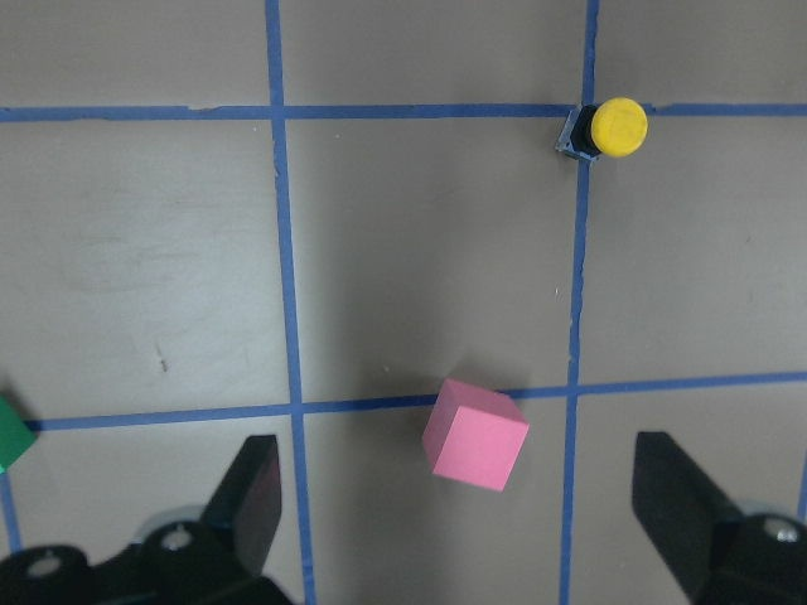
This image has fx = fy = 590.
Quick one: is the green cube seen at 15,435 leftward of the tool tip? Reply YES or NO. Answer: YES.
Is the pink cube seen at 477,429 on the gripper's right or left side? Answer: Aligning the TCP with the pink cube seen at 477,429 requires a shift to the right.
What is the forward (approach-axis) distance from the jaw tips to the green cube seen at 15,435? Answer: Along the gripper's pointing direction, the green cube seen at 15,435 lies ahead of the fingertips by 25.9 cm.
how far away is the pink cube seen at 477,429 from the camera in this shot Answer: In this image, the depth of the pink cube seen at 477,429 is roughly 44.2 cm.
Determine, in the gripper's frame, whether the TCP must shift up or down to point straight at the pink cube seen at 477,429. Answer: In gripper coordinates, the vertical direction toward the pink cube seen at 477,429 is down.
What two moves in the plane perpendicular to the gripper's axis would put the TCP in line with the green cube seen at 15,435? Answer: The in-plane displacement from the gripper axis to the green cube seen at 15,435 amounts to 31.9 cm left and 12.1 cm down.
